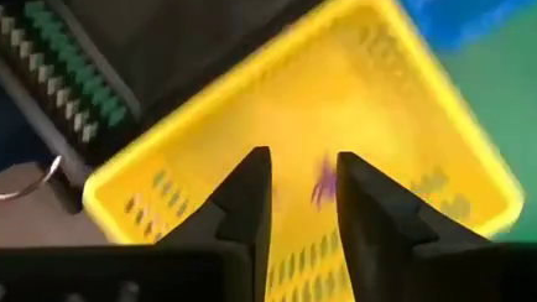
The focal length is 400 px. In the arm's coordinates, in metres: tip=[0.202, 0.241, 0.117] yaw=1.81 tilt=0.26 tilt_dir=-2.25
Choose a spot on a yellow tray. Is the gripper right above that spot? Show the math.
Yellow tray: pixel (363, 88)
Spot straight below the gripper: (315, 106)
Gap right in the image ≈ 0.024 m
Gap up in the image ≈ 0.010 m
Image right, in the arm's axes = (cos(yaw), sin(yaw)) = (cos(1.81), sin(1.81)) = (-0.237, 0.972)
Image up, in the arm's axes = (-sin(yaw), cos(yaw)) = (-0.972, -0.237)
Move = gap right · image right + gap up · image up = 0.024 · (-0.237, 0.972) + 0.010 · (-0.972, -0.237) = (-0.015, 0.021) m
New position = tip + move = (0.202, 0.241) + (-0.015, 0.021) = (0.187, 0.262) m
Distance to move = √((-0.015)² + 0.021²) = 0.026 m
Lined up (within 0.02 m)? 0.026 ≥ 0.02, so no
